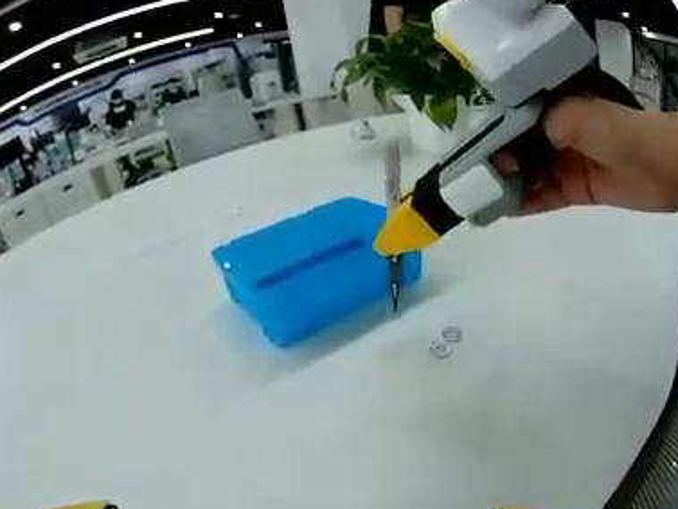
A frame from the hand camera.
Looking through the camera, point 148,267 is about 46.5 cm away.
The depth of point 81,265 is 52.7 cm.
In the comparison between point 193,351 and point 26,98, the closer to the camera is point 193,351.
